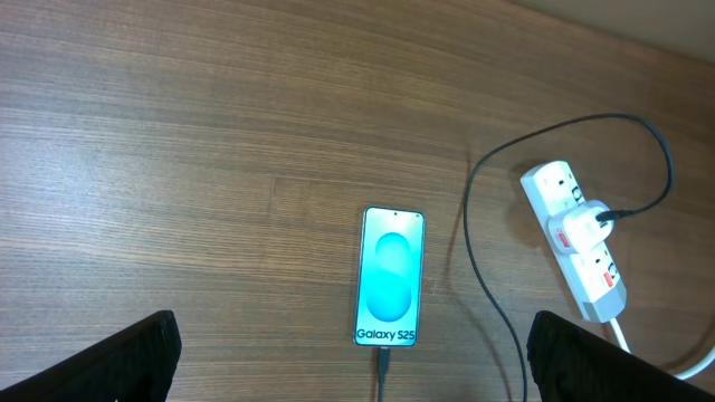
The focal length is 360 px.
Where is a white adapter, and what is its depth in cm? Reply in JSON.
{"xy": [574, 232], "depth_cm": 40.6}
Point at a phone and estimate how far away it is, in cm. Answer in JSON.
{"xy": [393, 228], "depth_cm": 39.8}
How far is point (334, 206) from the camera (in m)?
0.393
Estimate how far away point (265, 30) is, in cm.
39.6
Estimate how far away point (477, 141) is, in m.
0.451
